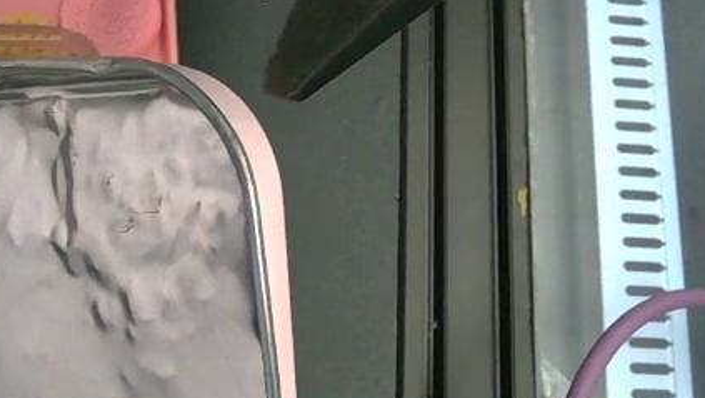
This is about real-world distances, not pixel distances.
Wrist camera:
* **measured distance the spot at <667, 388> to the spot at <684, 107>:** 13.2 centimeters.
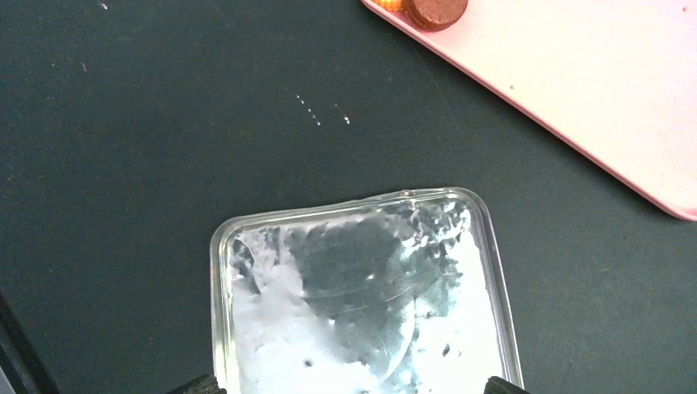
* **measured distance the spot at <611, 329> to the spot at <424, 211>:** 13.6 centimeters.
